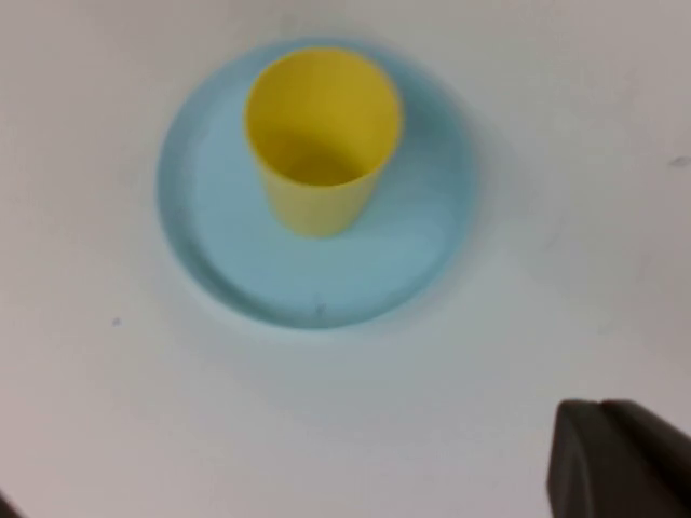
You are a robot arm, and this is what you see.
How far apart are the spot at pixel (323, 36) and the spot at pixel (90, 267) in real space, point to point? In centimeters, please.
22 cm.
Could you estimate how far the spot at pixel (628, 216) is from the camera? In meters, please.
0.42 m.
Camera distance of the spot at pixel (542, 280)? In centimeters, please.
41 cm.
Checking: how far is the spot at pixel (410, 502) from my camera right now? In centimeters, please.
37 cm.
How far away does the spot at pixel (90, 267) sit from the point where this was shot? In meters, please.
0.40 m.
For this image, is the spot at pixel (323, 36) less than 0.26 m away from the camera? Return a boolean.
False
